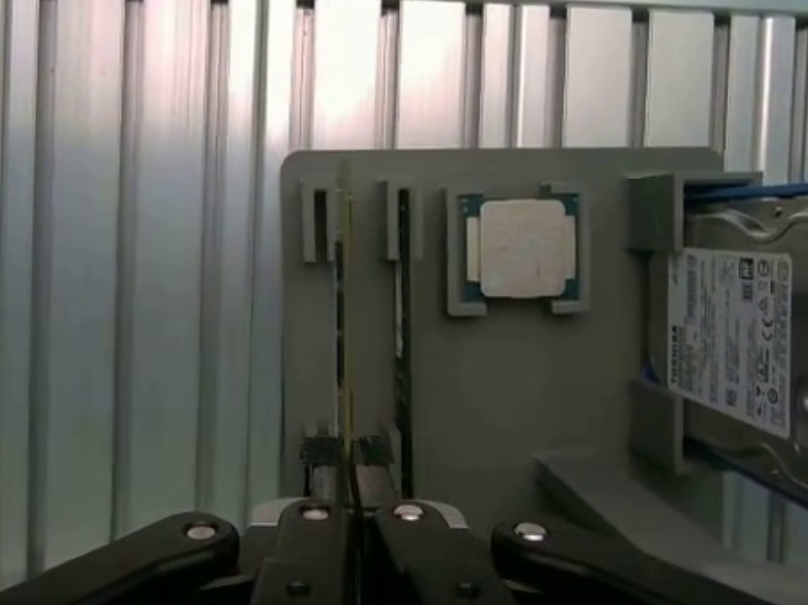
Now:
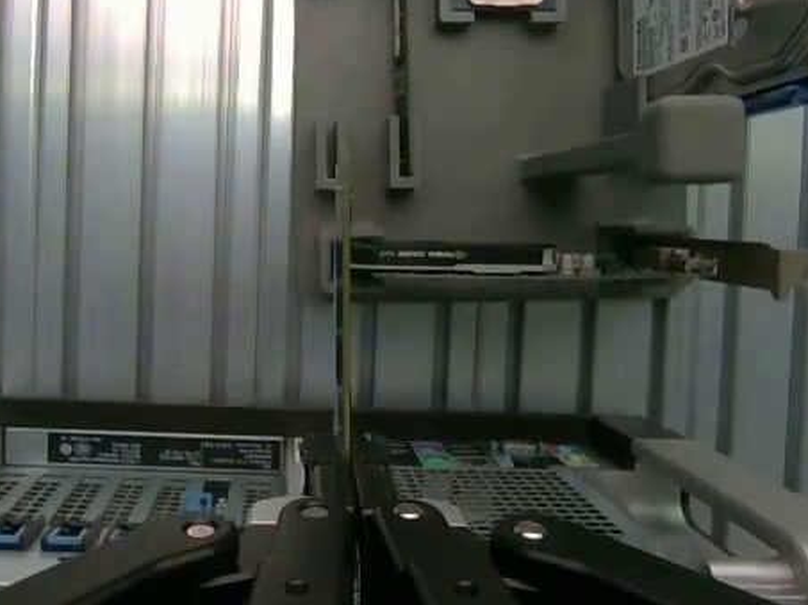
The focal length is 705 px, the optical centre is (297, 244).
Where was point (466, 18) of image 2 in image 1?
[477, 311]
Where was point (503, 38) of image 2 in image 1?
[520, 323]
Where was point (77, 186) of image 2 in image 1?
[42, 486]
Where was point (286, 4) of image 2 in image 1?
[274, 281]
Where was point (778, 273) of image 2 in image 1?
out of view
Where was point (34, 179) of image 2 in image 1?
out of view
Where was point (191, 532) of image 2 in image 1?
on the gripper
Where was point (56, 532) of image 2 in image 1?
out of view
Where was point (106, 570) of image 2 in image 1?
on the gripper
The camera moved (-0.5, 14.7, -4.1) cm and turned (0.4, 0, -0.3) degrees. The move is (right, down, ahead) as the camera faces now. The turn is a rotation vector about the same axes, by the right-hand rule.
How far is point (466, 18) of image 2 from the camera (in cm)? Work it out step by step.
In image 1: (477, 311)
Lens distortion: small
With the camera's turn undone = (477, 311) rotated by (-0.4, 0, 0.3) degrees = (477, 317)
Parallax in y = 317 - 18 = 299 px
Pixels from centre = 317 - 244 = 73 px
Depth = (focal length · move down - pixels from centre · move ahead) / parallax = (705 · 14.7 - 73 · (-4.1)) / 299 = (10363.5 - (-299.3)) / 299 = 10662.8 / 299 = 35.7 cm
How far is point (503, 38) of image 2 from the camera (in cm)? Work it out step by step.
In image 1: (520, 323)
Lens distortion: small
With the camera's turn undone = (520, 323) rotated by (-0.4, 0, 0.3) degrees = (520, 329)
Parallax in y = 329 - 38 = 291 px
Pixels from centre = 329 - 244 = 85 px
Depth = (focal length · move down - pixels from centre · move ahead) / parallax = (705 · 14.7 - 85 · (-4.1)) / 291 = (10363.5 - (-348.5)) / 291 = 10712 / 291 = 36.8 cm
